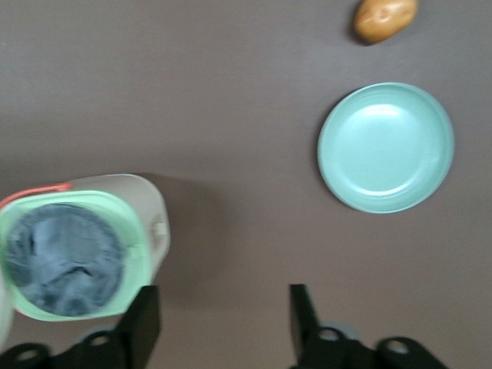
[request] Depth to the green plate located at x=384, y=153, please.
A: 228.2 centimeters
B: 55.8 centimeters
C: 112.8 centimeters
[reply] B
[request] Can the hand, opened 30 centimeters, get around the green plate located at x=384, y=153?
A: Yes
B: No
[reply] A
